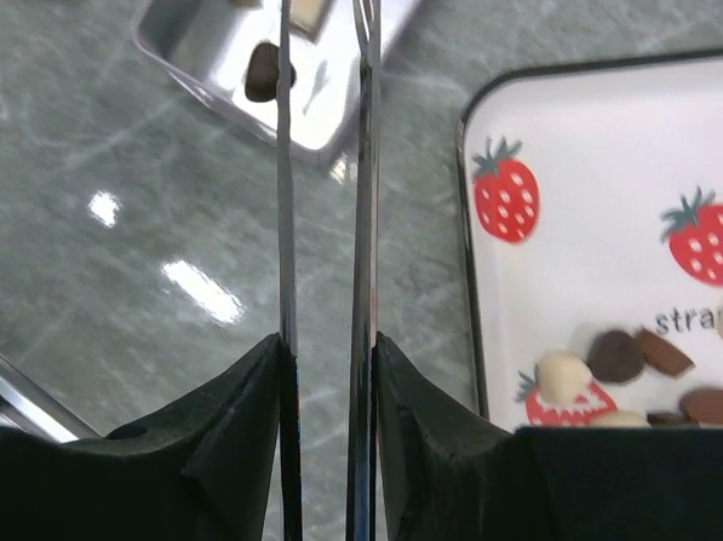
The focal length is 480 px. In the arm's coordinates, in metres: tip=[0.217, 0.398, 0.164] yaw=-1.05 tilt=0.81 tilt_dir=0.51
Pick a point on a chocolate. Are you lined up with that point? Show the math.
Chocolate: at (617, 356)
Where the gripper would land if lowered straight down: (336, 302)
Offset right in the image: about 0.166 m
Offset up in the image: about -0.030 m
Image right, in the arm's axes = (cos(yaw), sin(yaw)) = (cos(-1.05), sin(-1.05)) = (0.498, -0.867)
Image up, in the arm's axes = (-sin(yaw), cos(yaw)) = (0.867, 0.498)
Move = offset right * image right + offset up * image up = 0.166 * (0.498, -0.867) + (-0.030) * (0.867, 0.498) = (0.057, -0.159) m
Goal = tip + move = (0.217, 0.398) + (0.057, -0.159) = (0.274, 0.239) m
Length of the move = sqrt(0.057^2 + (-0.159)^2) = 0.169 m
Lined up (within 0.02 m)? 0.169 >= 0.02, so no
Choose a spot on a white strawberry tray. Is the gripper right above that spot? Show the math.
White strawberry tray: at (581, 156)
Where the gripper would land if lowered straight down: (336, 302)
Offset right in the image: about 0.151 m
Offset up in the image: about 0.091 m
Image right, in the arm's axes = (cos(yaw), sin(yaw)) = (cos(-1.05), sin(-1.05)) = (0.498, -0.867)
Image up, in the arm's axes = (-sin(yaw), cos(yaw)) = (0.867, 0.498)
Move = offset right * image right + offset up * image up = 0.151 * (0.498, -0.867) + 0.091 * (0.867, 0.498) = (0.154, -0.086) m
Goal = tip + move = (0.217, 0.398) + (0.154, -0.086) = (0.371, 0.312) m
Length of the move = sqrt(0.154^2 + (-0.086)^2) = 0.176 m
Lined up (within 0.02 m)? 0.176 >= 0.02, so no
